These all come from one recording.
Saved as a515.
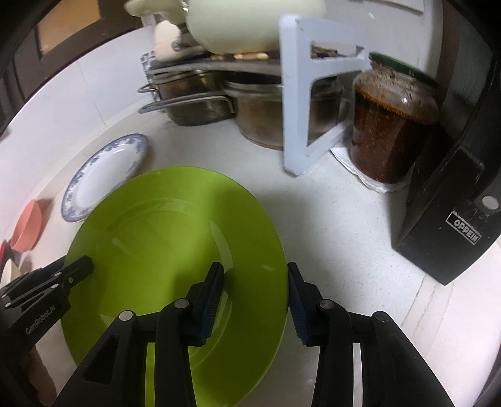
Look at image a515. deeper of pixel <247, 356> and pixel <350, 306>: Pixel <350, 306>.
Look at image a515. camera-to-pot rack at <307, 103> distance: 13.5 centimeters.
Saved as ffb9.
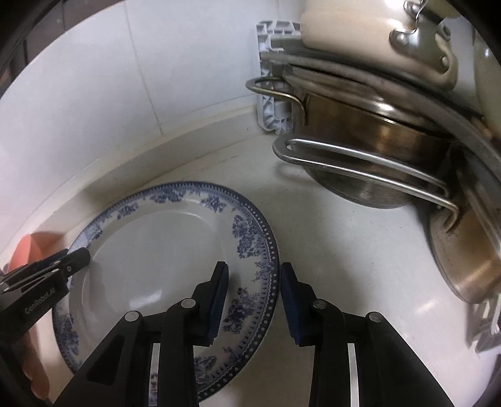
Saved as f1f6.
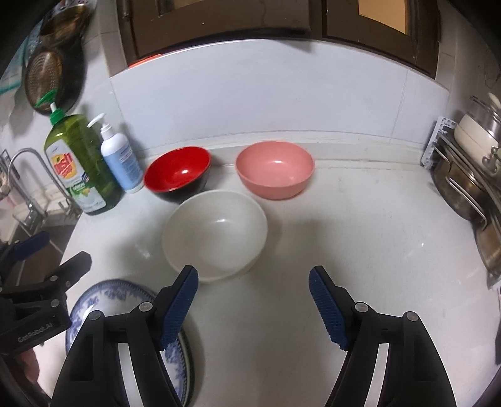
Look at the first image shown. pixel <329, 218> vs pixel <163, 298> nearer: Pixel <163, 298>.
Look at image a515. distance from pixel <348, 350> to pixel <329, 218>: 14.5 centimeters.
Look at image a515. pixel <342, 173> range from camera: 21.4 centimeters.
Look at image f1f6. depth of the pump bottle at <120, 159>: 28.9 centimeters.
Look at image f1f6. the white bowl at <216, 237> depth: 27.5 centimeters.
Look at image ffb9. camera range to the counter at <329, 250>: 14.9 centimeters.
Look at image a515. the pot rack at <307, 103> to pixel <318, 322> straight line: 15.3 centimeters.
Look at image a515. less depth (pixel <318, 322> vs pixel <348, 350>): Pixel <348, 350>.
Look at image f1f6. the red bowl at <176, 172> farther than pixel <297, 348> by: 16.5 centimeters.
